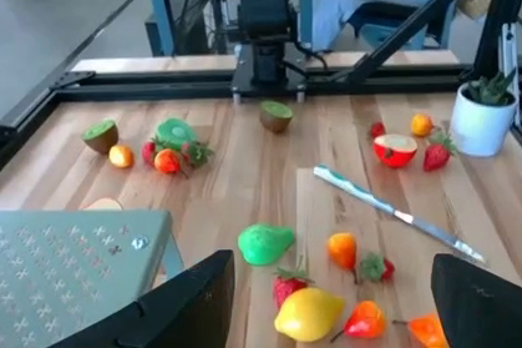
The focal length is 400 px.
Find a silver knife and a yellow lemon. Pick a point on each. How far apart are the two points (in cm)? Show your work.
Silver knife: pixel (395, 212), depth ~ 46.2 cm
Yellow lemon: pixel (307, 314), depth ~ 33.1 cm
Offset in the image plane ~ 13.3 cm
Depth offset = 46.2 - 33.1 = 13.1 cm
Total distance = sqrt(offset in the image plane**2 + depth offset**2) = sqrt(13.3**2 + 13.1**2) = 18.7 cm
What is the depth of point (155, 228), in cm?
24.4
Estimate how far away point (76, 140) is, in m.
0.60
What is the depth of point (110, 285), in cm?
21.4
